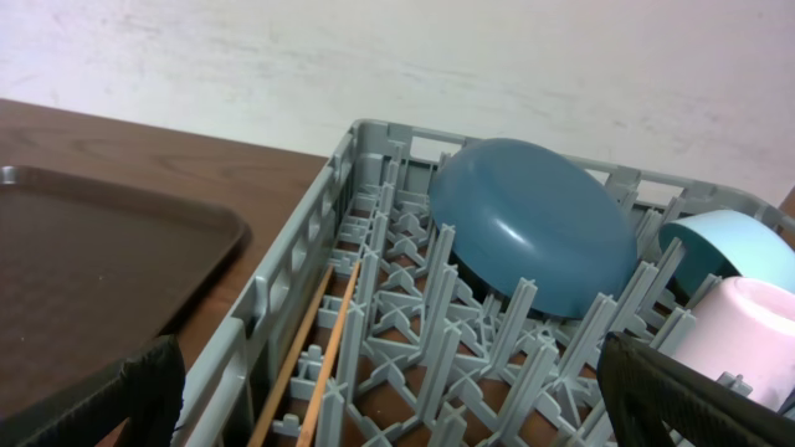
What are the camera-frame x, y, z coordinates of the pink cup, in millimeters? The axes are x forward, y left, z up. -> [255, -221, -77]
